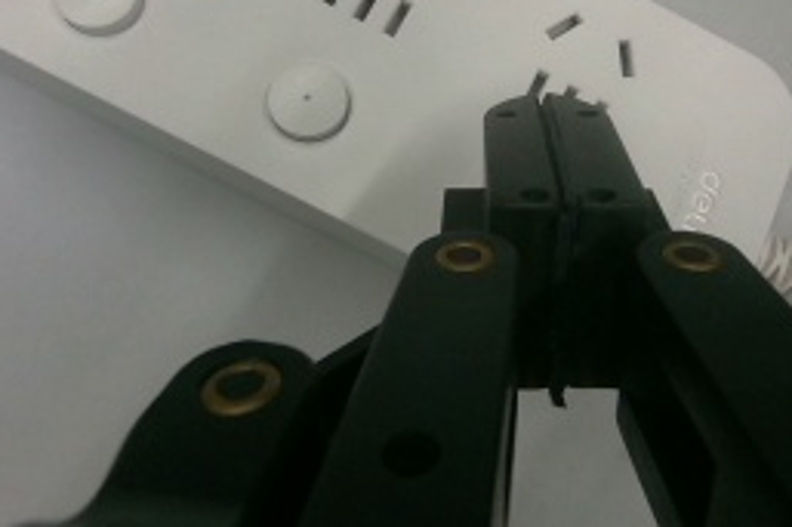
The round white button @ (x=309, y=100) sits 12.0 cm from the camera.
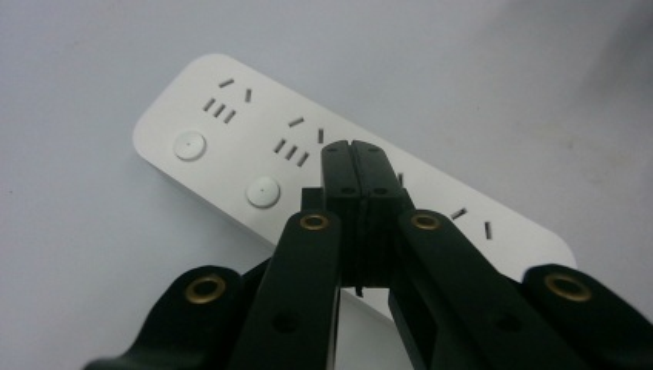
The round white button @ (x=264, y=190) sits 14.6 cm from the camera.
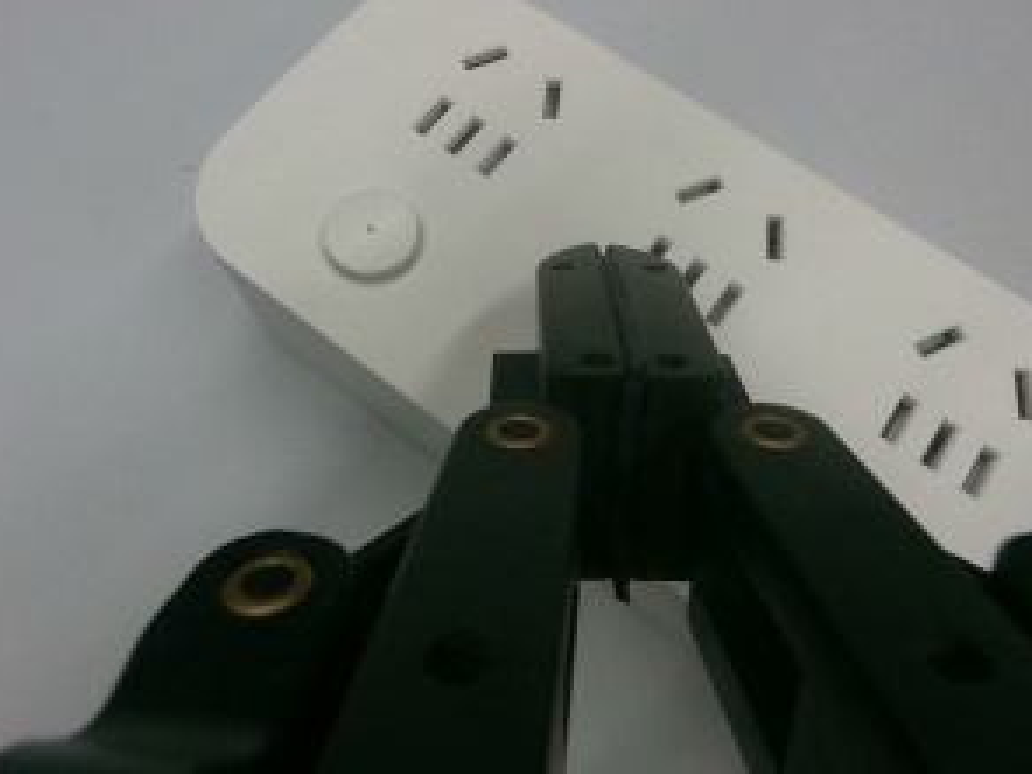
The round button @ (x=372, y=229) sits 11.3 cm from the camera.
